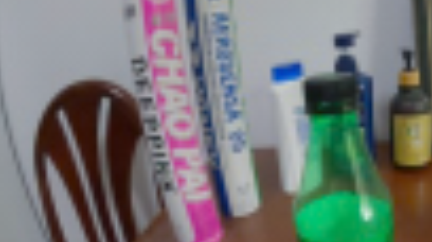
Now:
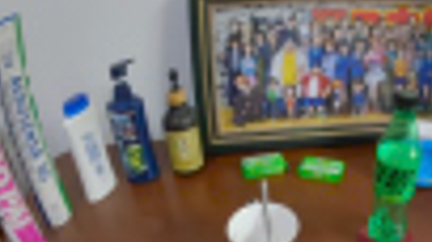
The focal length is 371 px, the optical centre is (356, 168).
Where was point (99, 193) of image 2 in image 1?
[300, 183]
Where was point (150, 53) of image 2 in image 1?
[359, 43]
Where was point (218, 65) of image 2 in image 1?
out of view
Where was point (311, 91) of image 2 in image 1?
out of view
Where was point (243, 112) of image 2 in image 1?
out of view
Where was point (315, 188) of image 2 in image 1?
out of view
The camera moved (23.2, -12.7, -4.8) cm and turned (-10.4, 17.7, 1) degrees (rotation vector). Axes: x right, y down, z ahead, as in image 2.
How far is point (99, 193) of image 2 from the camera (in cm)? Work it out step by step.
Same point in image 1: (300, 183)
Lens distortion: too large to triangulate
Estimated depth ≈ 59.9 cm
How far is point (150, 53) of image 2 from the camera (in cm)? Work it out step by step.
Same point in image 1: (359, 43)
Lens distortion: too large to triangulate
Estimated depth ≈ 68.0 cm
